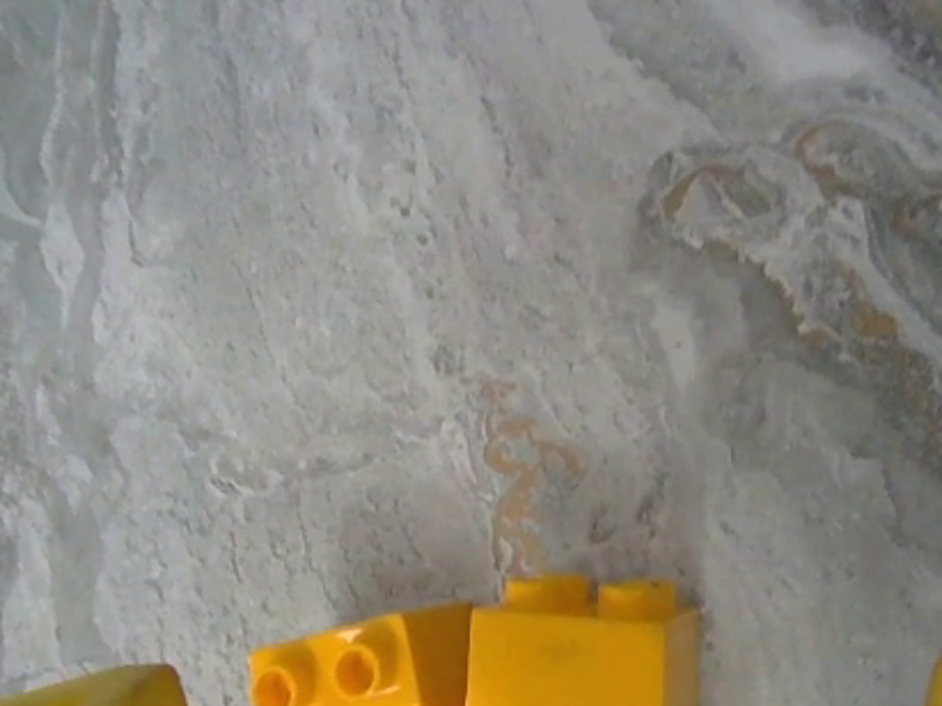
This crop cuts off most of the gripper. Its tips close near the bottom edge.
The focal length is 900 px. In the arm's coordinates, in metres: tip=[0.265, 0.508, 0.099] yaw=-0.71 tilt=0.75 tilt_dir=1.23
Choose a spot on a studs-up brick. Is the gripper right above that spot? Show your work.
Studs-up brick: at (583, 684)
Going straight down, the gripper lands at: (652, 668)
Offset right in the picture ≈ -0.011 m
Offset up in the picture ≈ -0.003 m
Picture right, in the arm's axes = (cos(yaw), sin(yaw)) = (cos(-0.71), sin(-0.71)) = (0.758, -0.652)
Picture up, in the arm's axes = (-sin(yaw), cos(yaw)) = (0.652, 0.758)
Move = offset right × picture right + offset up × picture up = -0.011 × (0.758, -0.652) + (-0.003) × (0.652, 0.758) = (-0.010, 0.005) m
Goal = tip + move = (0.265, 0.508) + (-0.010, 0.005) = (0.255, 0.513) m
Length of the move = √((-0.010)² + 0.005²) = 0.011 m
Lined up (within 0.02 m)? 0.011 < 0.02, so yes
